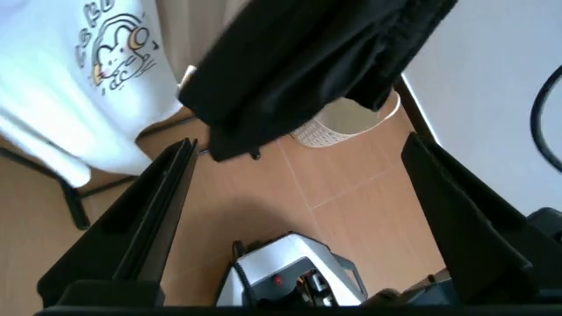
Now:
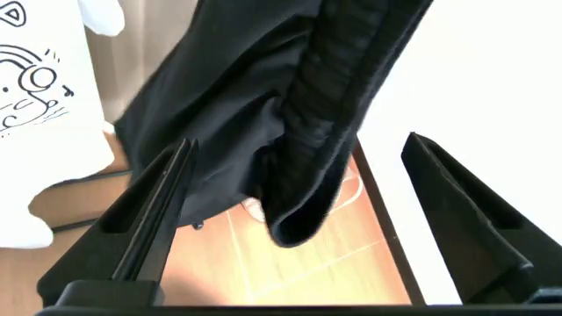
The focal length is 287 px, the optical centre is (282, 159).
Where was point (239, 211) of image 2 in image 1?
[289, 141]
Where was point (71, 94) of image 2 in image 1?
[157, 47]
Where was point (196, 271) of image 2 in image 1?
[260, 193]
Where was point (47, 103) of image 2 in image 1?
[143, 57]
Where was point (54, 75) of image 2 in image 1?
[147, 33]
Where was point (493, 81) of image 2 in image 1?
out of view
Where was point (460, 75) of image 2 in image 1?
out of view
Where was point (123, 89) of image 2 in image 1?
[176, 42]
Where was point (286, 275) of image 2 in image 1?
[337, 190]
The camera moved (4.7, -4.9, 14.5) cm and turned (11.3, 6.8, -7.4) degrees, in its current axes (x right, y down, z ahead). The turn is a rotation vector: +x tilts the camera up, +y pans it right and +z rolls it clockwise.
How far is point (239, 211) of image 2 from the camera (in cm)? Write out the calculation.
Match in image 1: (289, 141)
Lens distortion: small
Corrected for the turn = (289, 141) rotated by (-11.3, -6.8, 7.4) degrees = (253, 197)
Shift in x = 253 - 239 = 14 px
Pixels from centre = 253 - 282 = -29 px
Depth = (focal length * move right - pixels from centre * move ahead) / shift = (287 * 4.7 - (-29) * 14.5) / 14 = (1348.9 - (-420.5)) / 14 = 1769.4 / 14 = 126.4 cm
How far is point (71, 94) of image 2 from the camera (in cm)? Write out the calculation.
Match in image 1: (157, 47)
Lens distortion: too large to triangulate
Depth by eye: about 51.4 cm
